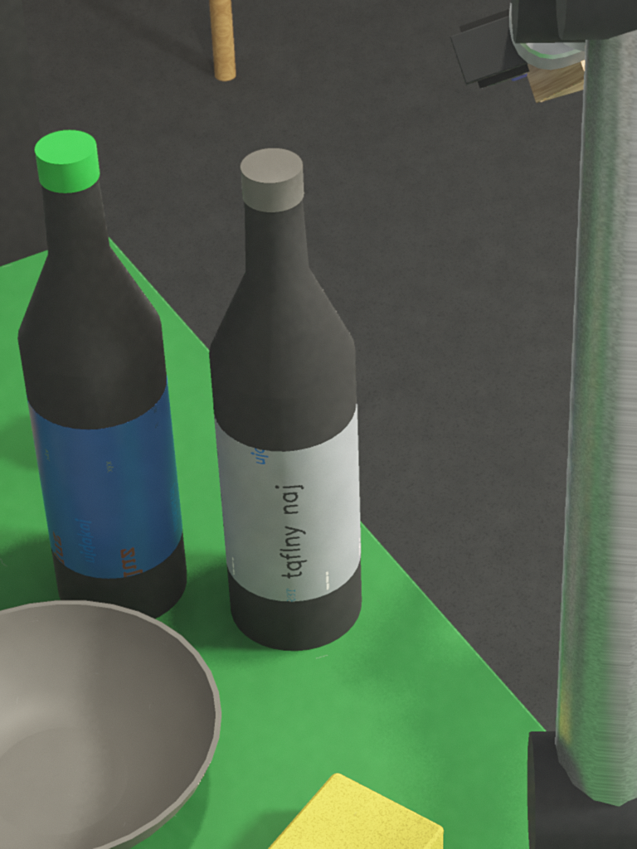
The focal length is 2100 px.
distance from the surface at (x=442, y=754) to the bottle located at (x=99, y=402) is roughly 10.3 inches
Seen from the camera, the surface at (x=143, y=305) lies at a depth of 43.0 inches.
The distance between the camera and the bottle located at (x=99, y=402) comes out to 42.9 inches.
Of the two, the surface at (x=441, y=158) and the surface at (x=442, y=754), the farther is the surface at (x=441, y=158).
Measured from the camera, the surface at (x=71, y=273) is 41.8 inches away.
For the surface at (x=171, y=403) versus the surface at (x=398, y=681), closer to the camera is the surface at (x=398, y=681).
